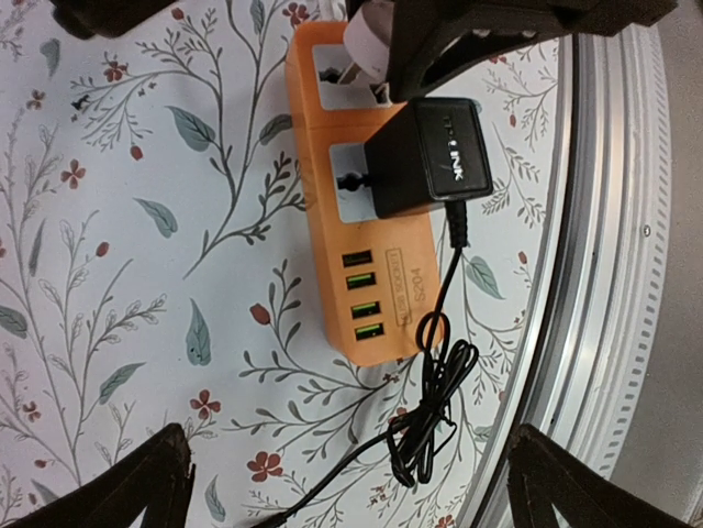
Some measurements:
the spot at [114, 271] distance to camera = 6.1 in.
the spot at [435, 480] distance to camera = 7.8 in.
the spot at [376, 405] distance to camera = 7.4 in.
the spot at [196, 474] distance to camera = 6.4 in.
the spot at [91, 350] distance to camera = 5.9 in.
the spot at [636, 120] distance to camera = 9.9 in.
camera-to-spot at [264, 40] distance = 6.8 in.
